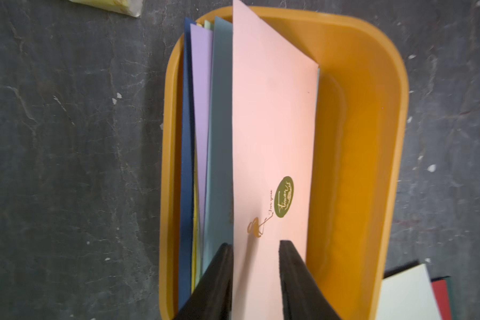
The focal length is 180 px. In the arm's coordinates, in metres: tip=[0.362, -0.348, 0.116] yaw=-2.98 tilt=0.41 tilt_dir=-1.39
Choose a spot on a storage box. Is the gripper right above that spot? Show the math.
Storage box: at (362, 104)
Going straight down, the gripper lands at: (255, 253)
Offset right in the image: about 0.089 m
Offset up in the image: about 0.085 m
Image right, in the arm's axes = (cos(yaw), sin(yaw)) = (cos(-2.98), sin(-2.98)) = (-0.987, -0.161)
Image up, in the arm's axes = (-sin(yaw), cos(yaw)) = (0.161, -0.987)
Move = offset right * image right + offset up * image up = 0.089 * (-0.987, -0.161) + 0.085 * (0.161, -0.987) = (-0.074, -0.098) m
Goal = tip + move = (0.362, -0.348) + (-0.074, -0.098) = (0.288, -0.446) m
Distance to move = sqrt((-0.074)^2 + (-0.098)^2) = 0.123 m
Lined up (within 0.02 m)? 0.123 >= 0.02, so no
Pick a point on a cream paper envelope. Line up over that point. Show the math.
Cream paper envelope: at (275, 73)
Going straight down, the gripper lands at: (255, 253)
Offset right in the image: about 0.013 m
Offset up in the image: about 0.096 m
Image right, in the arm's axes = (cos(yaw), sin(yaw)) = (cos(-2.98), sin(-2.98)) = (-0.987, -0.161)
Image up, in the arm's axes = (-sin(yaw), cos(yaw)) = (0.161, -0.987)
Move = offset right * image right + offset up * image up = 0.013 * (-0.987, -0.161) + 0.096 * (0.161, -0.987) = (0.003, -0.097) m
Goal = tip + move = (0.362, -0.348) + (0.003, -0.097) = (0.365, -0.445) m
Distance to move = sqrt(0.003^2 + (-0.097)^2) = 0.097 m
Already lined up (within 0.02 m)? 0.097 >= 0.02, so no
